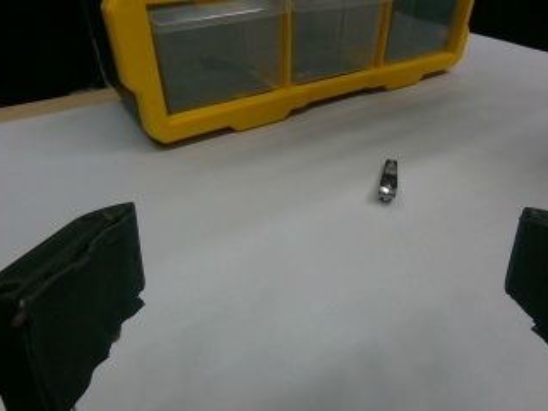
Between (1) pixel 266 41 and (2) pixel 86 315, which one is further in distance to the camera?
(1) pixel 266 41

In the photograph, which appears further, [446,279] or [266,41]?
[266,41]

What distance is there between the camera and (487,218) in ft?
0.800

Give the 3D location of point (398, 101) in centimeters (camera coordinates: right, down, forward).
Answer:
(13.4, -11.2, 39.5)

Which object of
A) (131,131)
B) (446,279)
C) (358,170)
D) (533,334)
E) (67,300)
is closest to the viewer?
(67,300)

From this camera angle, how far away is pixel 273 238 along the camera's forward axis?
0.755 ft

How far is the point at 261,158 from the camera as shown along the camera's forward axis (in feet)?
1.000

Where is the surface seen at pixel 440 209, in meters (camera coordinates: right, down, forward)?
(0.115, 0.003, 0.252)

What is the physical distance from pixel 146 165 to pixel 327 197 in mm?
146

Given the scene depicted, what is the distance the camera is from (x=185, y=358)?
170 millimetres

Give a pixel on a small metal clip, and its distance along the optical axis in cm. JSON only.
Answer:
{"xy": [389, 180], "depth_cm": 26.1}

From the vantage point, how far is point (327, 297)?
0.642 ft

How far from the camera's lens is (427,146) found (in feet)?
1.046

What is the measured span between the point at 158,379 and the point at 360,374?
88 millimetres

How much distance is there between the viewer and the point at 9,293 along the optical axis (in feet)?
0.194

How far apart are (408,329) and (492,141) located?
230mm

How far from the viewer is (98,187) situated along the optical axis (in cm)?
27.4

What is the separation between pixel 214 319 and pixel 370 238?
10.6 cm
